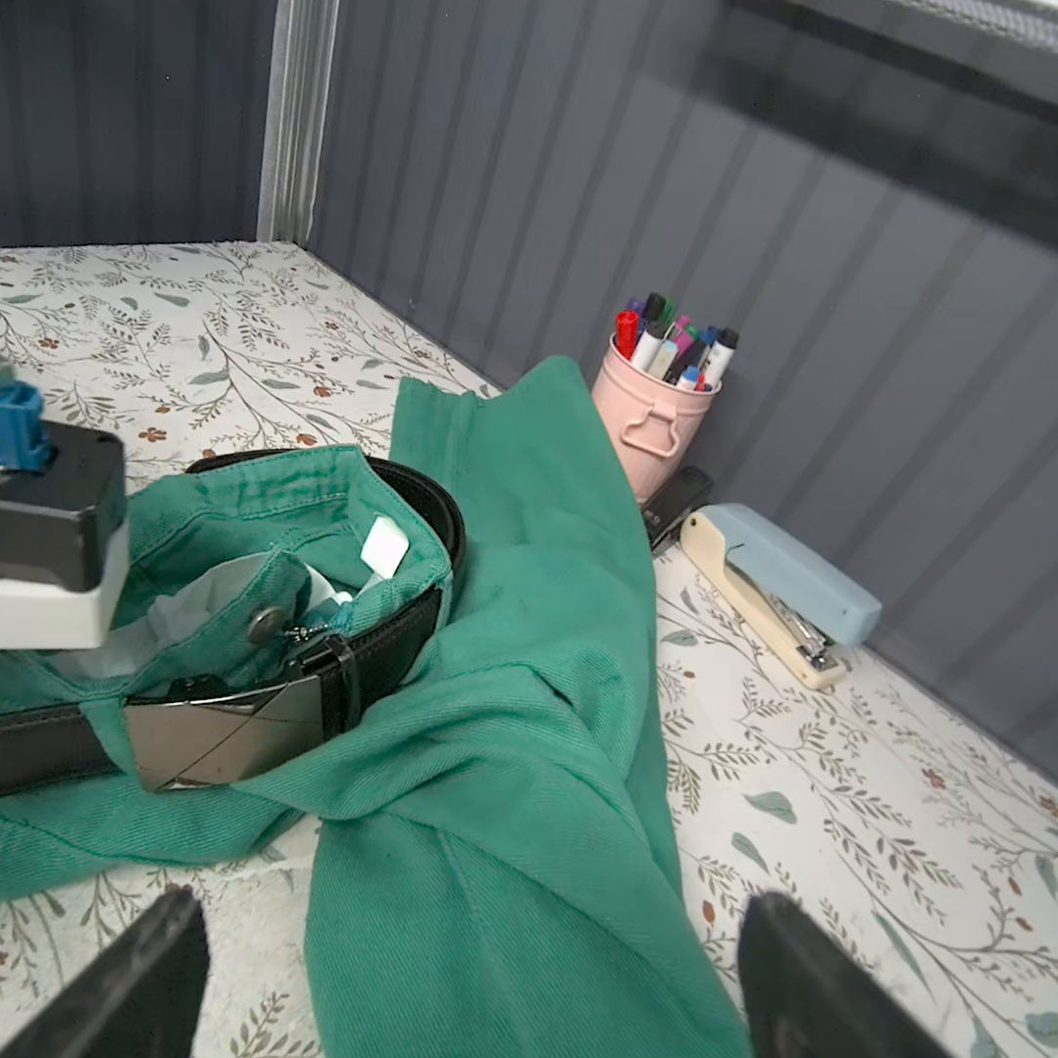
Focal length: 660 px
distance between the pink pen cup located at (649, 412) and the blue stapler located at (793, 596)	160 millimeters
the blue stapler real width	65 millimeters
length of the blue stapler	145 millimeters
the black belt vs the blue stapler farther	the blue stapler
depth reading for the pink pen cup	488 millimeters
